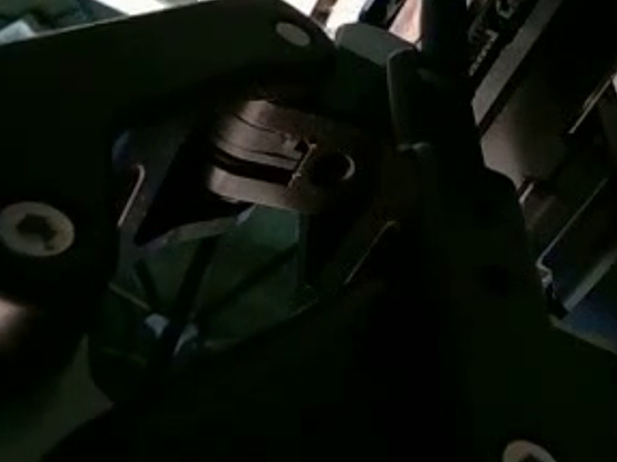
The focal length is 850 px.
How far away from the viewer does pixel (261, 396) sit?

7.4 cm

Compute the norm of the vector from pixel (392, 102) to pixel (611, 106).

4.8 cm

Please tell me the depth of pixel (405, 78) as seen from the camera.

11.2 cm

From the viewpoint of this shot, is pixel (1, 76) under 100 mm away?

yep

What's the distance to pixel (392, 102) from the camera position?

11.1 cm

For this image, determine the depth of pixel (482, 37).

13.1 cm

